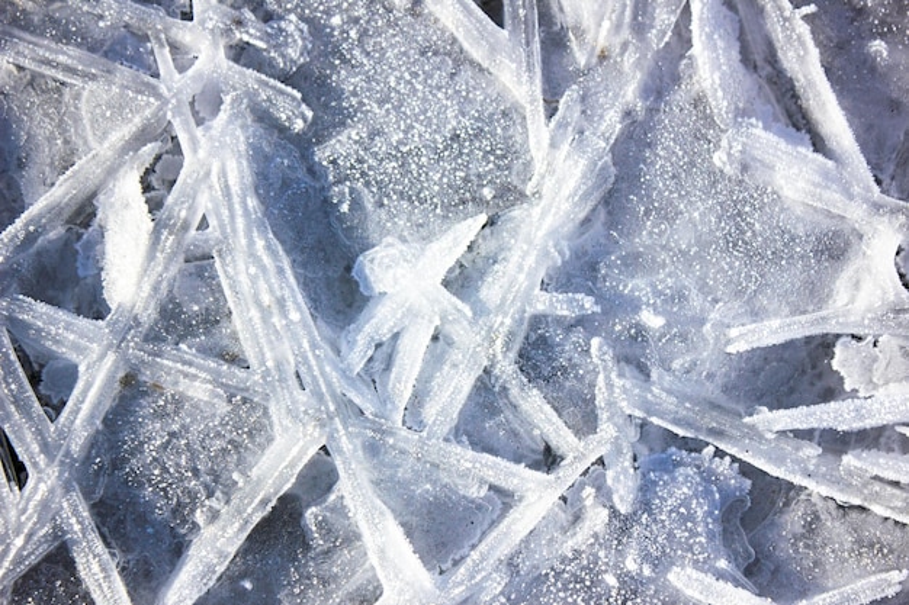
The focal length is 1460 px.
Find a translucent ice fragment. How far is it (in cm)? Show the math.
Pixel: (125, 229)
Opposite edges: (116, 305), (134, 154)
Apparent size = √((134 - 116)² + (305 - 154)²) = 152 px
Physical size ≈ 4.0 cm
Distance from the camera = focal length · physical size / apparent size = 1460 · 4.0 / 152 = 38.4 cm
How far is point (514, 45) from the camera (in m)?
0.395
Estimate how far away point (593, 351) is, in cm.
39.2
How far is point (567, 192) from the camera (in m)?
0.391
